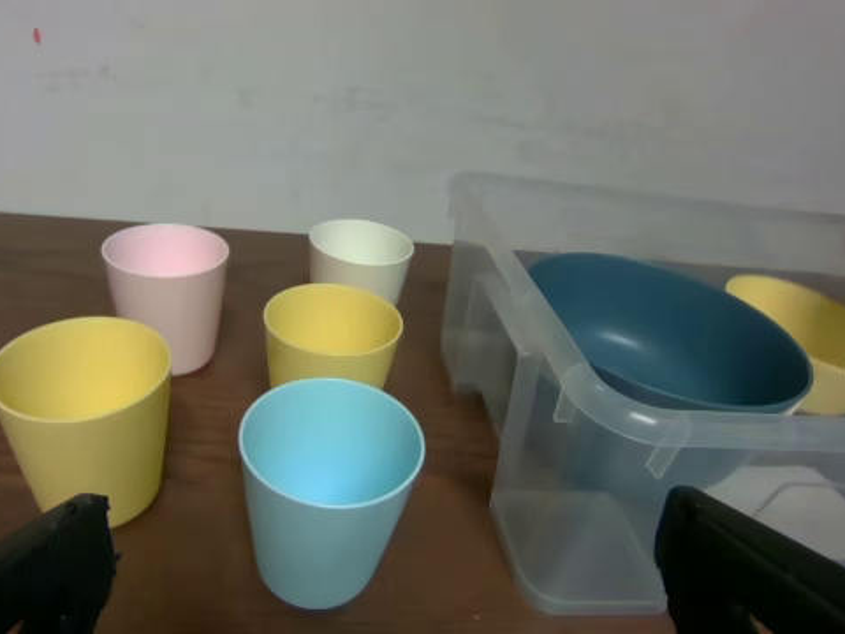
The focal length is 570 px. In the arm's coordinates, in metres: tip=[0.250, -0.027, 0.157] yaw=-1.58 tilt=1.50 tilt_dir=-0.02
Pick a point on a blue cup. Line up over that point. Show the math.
Blue cup: pixel (331, 439)
Going straight down, the gripper lands: below the picture
Gap right in the picture ≈ -0.001 m
Gap up in the picture ≈ 0.144 m
Picture right, in the arm's axes = (cos(yaw), sin(yaw)) = (cos(-1.58), sin(-1.58)) = (-0.009, -1.000)
Picture up, in the arm's axes = (-sin(yaw), cos(yaw)) = (1.000, -0.009)
Move = gap right * picture right + gap up * picture up = -0.001 * (-0.009, -1.000) + 0.144 * (1.000, -0.009) = (0.144, 0.000) m
Target = tip + move = (0.250, -0.027) + (0.144, 0.000) = (0.394, -0.027) m
Length of the move = sqrt(0.144^2 + 0.000^2) = 0.144 m
Lined up before moving (within 0.02 m)? 0.144 >= 0.02, so no
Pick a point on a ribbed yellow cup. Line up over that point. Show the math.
Ribbed yellow cup: pixel (78, 377)
Going straight down, the gripper lands: below the picture
Gap right in the picture ≈ -0.135 m
Gap up in the picture ≈ 0.172 m
Picture right, in the arm's axes = (cos(yaw), sin(yaw)) = (cos(-1.58), sin(-1.58)) = (-0.009, -1.000)
Picture up, in the arm's axes = (-sin(yaw), cos(yaw)) = (1.000, -0.009)
Move = gap right * picture right + gap up * picture up = -0.135 * (-0.009, -1.000) + 0.172 * (1.000, -0.009) = (0.173, 0.133) m
Target = tip + move = (0.250, -0.027) + (0.173, 0.133) = (0.423, 0.106) m
Length of the move = sqrt(0.173^2 + 0.133^2) = 0.218 m
Lined up before moving (within 0.02 m)? 0.218 >= 0.02, so no
